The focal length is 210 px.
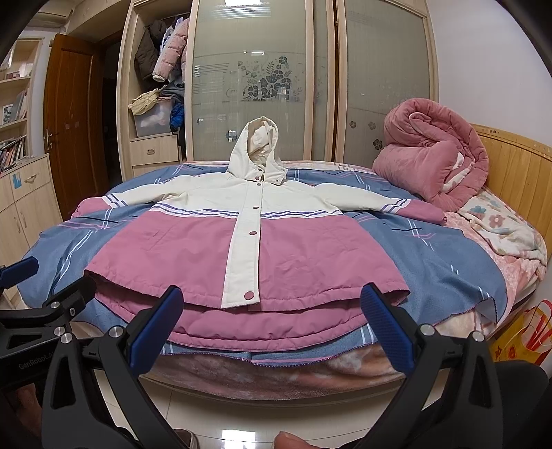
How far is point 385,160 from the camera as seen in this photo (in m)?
1.00

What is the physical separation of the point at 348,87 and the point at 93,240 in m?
1.51

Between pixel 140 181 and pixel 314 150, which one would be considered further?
pixel 314 150

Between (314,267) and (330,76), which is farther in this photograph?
(330,76)

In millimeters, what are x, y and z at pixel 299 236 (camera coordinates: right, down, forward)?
(51, 23, 415)

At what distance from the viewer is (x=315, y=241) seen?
396mm

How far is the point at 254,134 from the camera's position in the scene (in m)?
0.87

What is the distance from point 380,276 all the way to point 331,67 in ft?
4.48

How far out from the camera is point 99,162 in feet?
5.71

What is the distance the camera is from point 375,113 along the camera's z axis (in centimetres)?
118.6

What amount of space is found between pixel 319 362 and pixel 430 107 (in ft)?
3.75

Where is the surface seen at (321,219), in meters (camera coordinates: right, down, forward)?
(0.114, -0.013, 0.492)

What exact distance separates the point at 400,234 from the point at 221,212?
17.97 inches

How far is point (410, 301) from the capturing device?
287 millimetres

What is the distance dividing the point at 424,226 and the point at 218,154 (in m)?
1.23

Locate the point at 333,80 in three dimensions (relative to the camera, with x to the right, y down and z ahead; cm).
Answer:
(39.6, -94.6, 111.4)

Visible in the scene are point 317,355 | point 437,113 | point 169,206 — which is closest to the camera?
point 317,355

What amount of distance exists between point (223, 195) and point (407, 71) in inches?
62.02

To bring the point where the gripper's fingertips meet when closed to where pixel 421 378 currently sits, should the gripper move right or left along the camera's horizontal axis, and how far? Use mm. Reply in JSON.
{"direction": "right", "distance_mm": 45}

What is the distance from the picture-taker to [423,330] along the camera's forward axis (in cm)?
6.1

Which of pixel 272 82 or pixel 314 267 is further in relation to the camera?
pixel 272 82

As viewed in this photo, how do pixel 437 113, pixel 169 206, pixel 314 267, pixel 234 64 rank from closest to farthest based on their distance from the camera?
pixel 314 267 → pixel 169 206 → pixel 437 113 → pixel 234 64

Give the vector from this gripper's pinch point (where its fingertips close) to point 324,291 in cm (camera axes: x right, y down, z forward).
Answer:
(7.5, 6.2, 16.9)

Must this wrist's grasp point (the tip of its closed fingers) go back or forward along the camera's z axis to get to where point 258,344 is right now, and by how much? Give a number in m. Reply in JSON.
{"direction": "forward", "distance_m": 0.125}

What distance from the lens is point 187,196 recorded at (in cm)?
58.5

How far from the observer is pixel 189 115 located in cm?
117.1

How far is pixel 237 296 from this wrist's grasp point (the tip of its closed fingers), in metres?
0.18
